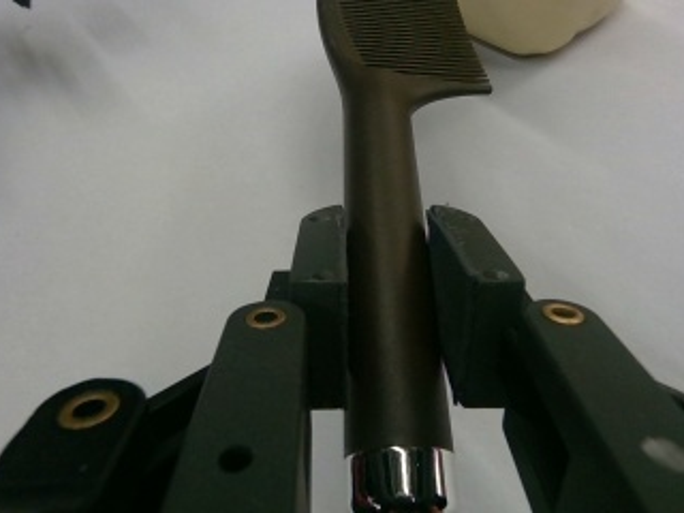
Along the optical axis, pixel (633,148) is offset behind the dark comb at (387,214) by 9.5 centimeters.
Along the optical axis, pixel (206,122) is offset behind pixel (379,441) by 18.5 centimeters.
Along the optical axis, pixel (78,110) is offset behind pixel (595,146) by 9.2 centimeters.
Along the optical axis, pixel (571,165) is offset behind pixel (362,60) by 5.4 centimeters.
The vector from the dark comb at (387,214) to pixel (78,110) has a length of 26.9 centimeters.
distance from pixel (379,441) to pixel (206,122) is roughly 22.5 centimeters
